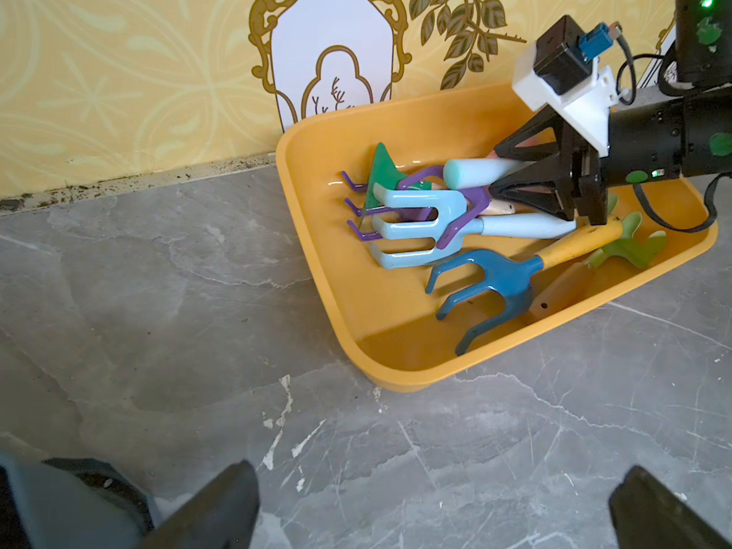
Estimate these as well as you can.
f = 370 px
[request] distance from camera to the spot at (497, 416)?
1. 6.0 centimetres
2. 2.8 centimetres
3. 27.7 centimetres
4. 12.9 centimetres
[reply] 3.
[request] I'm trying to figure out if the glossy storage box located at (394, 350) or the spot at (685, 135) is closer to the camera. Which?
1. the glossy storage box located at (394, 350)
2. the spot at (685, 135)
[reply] 2.
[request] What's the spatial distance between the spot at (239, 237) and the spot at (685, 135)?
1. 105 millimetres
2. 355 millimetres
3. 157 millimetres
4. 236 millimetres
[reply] 2.
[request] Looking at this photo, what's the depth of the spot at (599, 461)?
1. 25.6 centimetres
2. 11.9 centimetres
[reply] 1.
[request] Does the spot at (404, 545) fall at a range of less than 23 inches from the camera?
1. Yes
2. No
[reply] 1.
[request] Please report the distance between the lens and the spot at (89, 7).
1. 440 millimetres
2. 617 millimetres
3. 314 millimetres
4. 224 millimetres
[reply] 3.
